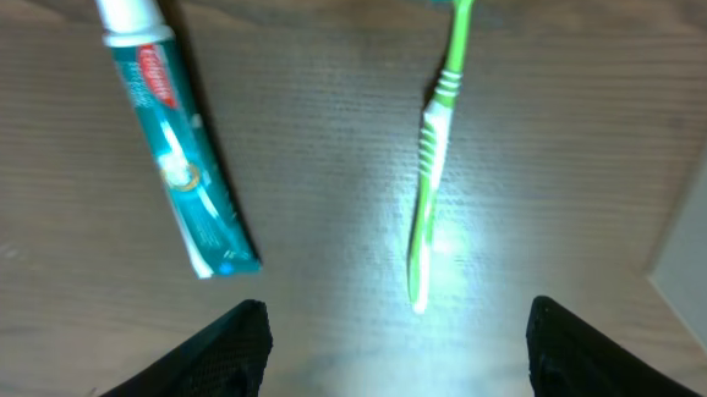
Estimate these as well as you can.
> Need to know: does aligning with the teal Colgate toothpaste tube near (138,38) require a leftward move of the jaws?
yes
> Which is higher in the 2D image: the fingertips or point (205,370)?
the fingertips
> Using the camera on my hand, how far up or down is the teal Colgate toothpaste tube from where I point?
up by 5.5 cm
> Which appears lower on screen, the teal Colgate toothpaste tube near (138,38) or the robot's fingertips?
the robot's fingertips
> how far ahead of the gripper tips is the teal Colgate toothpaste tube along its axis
7.7 cm
